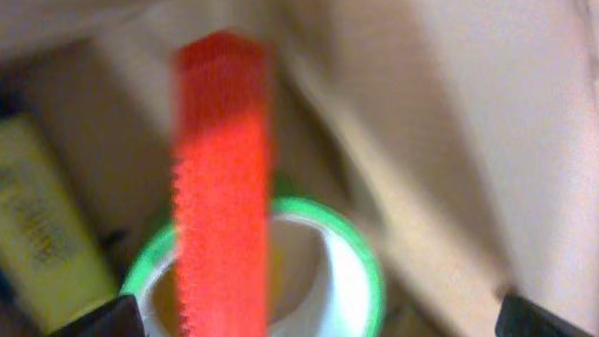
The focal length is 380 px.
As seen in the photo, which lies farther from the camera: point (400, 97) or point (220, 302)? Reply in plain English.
Of point (400, 97) and point (220, 302), the one sitting further away is point (400, 97).

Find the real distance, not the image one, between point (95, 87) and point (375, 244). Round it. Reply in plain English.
The distance of point (95, 87) from point (375, 244) is about 14 cm.

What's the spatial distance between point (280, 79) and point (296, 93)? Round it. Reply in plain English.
The estimated distance from point (296, 93) to point (280, 79) is 1 cm.

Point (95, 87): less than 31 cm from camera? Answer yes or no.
Yes

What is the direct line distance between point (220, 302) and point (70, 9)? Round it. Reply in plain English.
The Euclidean distance from point (220, 302) to point (70, 9) measures 11 cm.

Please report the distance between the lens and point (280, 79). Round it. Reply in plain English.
Relative to the camera, point (280, 79) sits at a depth of 16 cm.

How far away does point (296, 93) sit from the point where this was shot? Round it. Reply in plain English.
Point (296, 93) appears at a camera distance of 16 cm.

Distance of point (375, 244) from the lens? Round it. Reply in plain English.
The depth of point (375, 244) is 19 cm.

